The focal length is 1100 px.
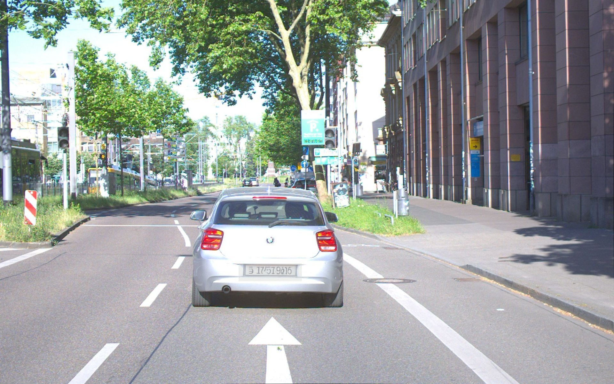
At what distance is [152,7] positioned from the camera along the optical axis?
47.3 metres

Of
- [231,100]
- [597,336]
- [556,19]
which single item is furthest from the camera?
[231,100]

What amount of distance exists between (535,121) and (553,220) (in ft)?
29.4

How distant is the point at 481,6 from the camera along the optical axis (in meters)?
46.9

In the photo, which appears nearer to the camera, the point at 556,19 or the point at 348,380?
the point at 348,380

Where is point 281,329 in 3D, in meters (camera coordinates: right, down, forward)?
(-0.24, 1.42, 11.12)

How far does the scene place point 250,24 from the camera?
169 ft

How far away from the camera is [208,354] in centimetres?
949

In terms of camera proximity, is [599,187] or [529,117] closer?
[599,187]

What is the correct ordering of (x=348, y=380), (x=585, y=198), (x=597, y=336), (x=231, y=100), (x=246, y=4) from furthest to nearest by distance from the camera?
(x=231, y=100)
(x=246, y=4)
(x=585, y=198)
(x=597, y=336)
(x=348, y=380)

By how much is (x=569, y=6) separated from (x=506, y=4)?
10.3m

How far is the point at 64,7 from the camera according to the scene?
101ft

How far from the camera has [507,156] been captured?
1696 inches

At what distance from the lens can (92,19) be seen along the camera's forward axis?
3068cm

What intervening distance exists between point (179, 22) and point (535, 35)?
16045 mm

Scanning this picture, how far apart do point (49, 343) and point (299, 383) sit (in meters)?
2.99

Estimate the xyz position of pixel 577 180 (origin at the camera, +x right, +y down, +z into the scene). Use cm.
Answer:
(750, -22, 3012)

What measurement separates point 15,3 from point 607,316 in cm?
2581

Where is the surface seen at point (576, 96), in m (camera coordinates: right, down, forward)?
(7.46, -2.50, 30.09)

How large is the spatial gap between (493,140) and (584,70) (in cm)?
1932

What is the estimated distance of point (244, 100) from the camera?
237ft

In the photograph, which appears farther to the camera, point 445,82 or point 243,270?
point 445,82

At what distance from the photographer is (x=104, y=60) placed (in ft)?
191
